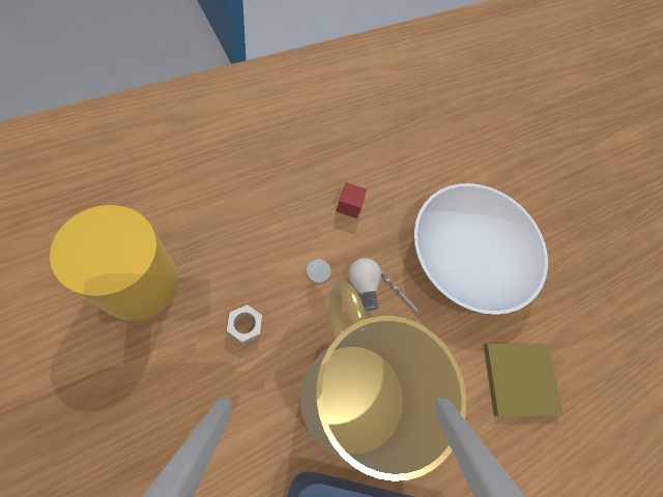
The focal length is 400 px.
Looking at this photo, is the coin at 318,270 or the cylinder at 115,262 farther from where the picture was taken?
The coin.

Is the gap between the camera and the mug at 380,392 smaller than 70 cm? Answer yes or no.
Yes.

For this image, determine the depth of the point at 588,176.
Approximately 44.6 cm.

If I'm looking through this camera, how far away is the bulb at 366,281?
Approximately 33.1 cm.

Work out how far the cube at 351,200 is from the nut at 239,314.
Approximately 14.0 cm.

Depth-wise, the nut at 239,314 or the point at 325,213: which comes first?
The nut at 239,314.

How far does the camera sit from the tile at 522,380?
Approximately 33.8 cm.

